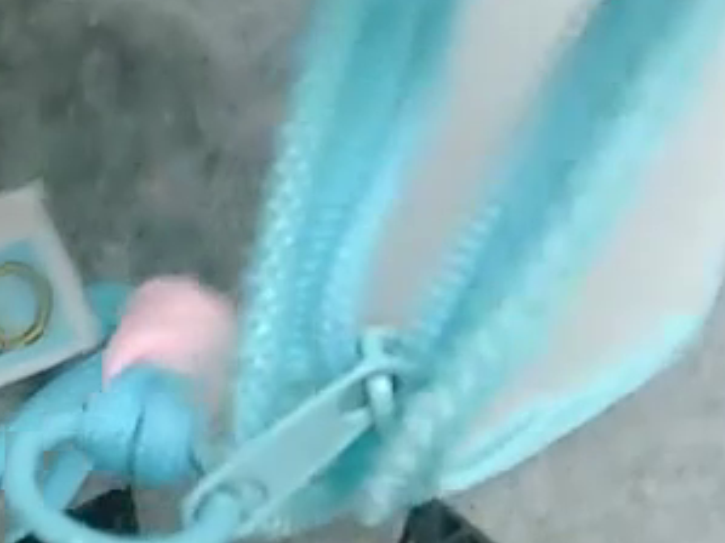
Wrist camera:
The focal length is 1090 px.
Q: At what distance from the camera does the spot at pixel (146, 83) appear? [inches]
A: Looks like 7.3 in.
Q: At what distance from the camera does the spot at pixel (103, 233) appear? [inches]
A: Looks like 7.0 in.
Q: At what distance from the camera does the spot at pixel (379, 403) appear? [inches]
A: Looks like 4.4 in.
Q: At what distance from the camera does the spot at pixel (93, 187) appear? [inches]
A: Looks like 7.0 in.
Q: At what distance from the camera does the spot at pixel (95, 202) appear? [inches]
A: Looks like 7.0 in.
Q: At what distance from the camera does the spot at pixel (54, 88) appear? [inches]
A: Looks like 6.9 in.
